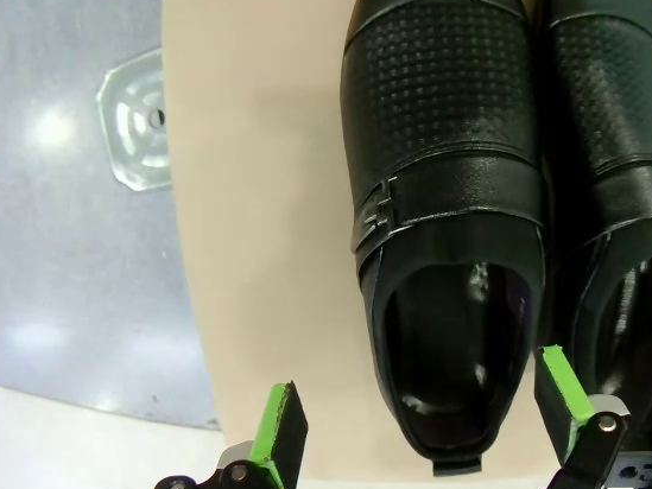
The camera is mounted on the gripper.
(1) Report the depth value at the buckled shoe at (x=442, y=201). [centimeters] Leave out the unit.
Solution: 14.4
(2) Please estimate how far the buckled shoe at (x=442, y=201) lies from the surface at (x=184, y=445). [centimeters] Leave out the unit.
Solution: 173.2
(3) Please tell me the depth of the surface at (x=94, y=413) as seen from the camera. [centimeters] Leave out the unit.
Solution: 157.5
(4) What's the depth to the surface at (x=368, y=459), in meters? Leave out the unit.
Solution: 0.290
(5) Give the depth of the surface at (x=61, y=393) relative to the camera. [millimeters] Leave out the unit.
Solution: 1596
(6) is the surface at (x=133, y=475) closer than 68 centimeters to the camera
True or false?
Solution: false
